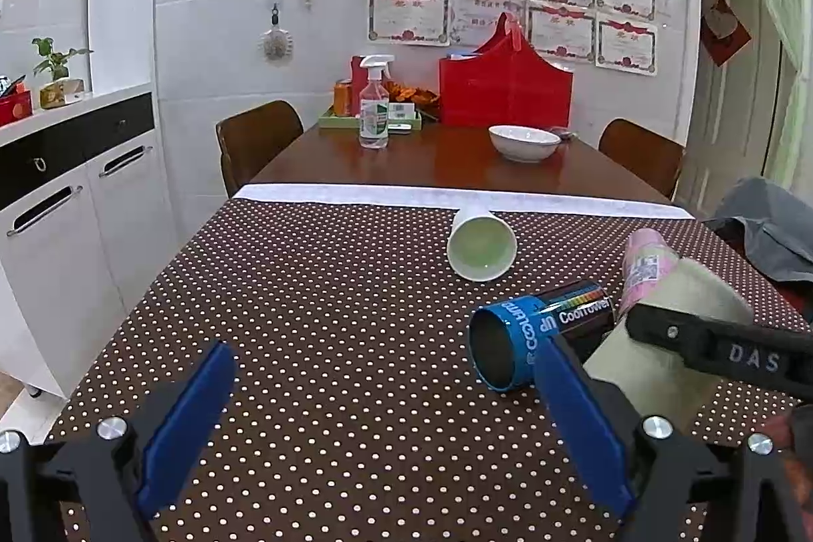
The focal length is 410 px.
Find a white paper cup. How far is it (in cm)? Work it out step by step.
Location: (481, 245)
Edge pixels: (472, 281), (491, 213)
Size in pixels = √((491 − 472)² + (281 − 213)²) = 71 px
Physical size ≈ 7.7 cm
Distance = focal length × physical size / size in pixels = 410 × 7.7 / 71 = 44.5 cm
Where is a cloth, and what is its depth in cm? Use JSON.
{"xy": [312, 319], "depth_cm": 37.2}
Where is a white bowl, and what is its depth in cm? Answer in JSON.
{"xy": [524, 142], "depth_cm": 83.5}
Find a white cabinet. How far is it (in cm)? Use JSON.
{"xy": [45, 198], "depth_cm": 85.6}
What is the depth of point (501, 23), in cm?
120.3
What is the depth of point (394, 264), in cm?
46.6
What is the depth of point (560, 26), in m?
1.230
